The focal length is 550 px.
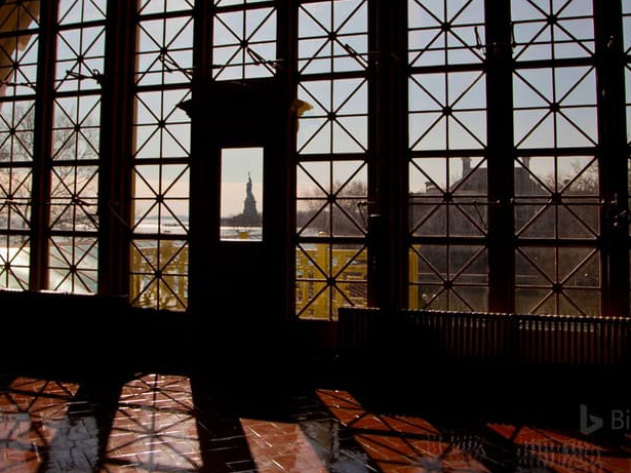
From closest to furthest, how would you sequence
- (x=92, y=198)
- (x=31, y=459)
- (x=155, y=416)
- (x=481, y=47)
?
(x=31, y=459)
(x=155, y=416)
(x=481, y=47)
(x=92, y=198)

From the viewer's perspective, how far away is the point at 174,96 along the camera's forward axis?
8954mm

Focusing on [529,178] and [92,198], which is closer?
[529,178]

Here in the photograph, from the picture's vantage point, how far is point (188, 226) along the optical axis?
28.4 feet

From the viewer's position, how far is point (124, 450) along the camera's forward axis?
15.9ft

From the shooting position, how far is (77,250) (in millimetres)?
9337

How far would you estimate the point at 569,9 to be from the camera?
737cm

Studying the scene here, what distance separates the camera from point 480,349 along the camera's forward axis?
22.5 feet

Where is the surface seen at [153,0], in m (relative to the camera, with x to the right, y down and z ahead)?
(-2.73, -3.98, 9.13)

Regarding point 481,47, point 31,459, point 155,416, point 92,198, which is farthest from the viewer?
point 92,198

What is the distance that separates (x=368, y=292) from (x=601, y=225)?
10.5 ft

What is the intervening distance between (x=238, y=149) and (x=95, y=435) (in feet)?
14.1

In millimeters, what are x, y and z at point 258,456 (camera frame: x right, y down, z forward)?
(-487, 1864, 4724)

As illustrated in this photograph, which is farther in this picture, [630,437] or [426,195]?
[426,195]

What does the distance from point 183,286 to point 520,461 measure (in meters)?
5.84

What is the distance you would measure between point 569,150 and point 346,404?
175 inches

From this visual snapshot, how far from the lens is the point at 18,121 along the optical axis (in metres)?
9.87

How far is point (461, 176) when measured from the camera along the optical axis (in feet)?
25.1

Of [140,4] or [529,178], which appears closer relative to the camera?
[529,178]

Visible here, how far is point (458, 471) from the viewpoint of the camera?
14.5ft

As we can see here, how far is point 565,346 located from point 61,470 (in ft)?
18.4

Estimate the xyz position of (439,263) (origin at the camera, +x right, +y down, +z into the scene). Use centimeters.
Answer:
(176, 37, 772)

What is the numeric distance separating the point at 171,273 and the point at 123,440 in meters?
4.06
